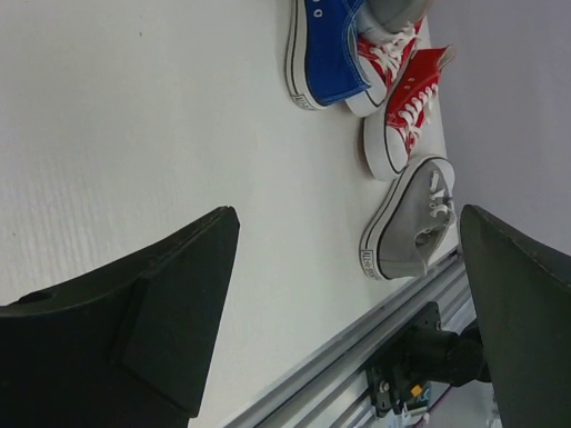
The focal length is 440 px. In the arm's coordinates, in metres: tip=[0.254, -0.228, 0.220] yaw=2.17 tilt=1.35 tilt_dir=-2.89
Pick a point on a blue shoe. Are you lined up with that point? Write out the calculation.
Blue shoe: pixel (322, 71)
Spot straight below the gripper: (73, 247)
Gap right in the picture ~ 0.176 m
Gap up in the picture ~ 0.180 m
Picture right, in the arm's axes = (cos(yaw), sin(yaw)) = (cos(2.17), sin(2.17)) = (-0.564, 0.826)
Picture up, in the arm's axes = (-sin(yaw), cos(yaw)) = (-0.826, -0.564)
Move = gap right * picture right + gap up * picture up = 0.176 * (-0.564, 0.826) + 0.180 * (-0.826, -0.564) = (-0.248, 0.044) m
New position = tip + move = (0.254, -0.228) + (-0.248, 0.044) = (0.006, -0.184) m
Length of the move = sqrt((-0.248)**2 + 0.044**2) = 0.252 m
Lined up (within 0.02 m)? 0.252 >= 0.02, so no
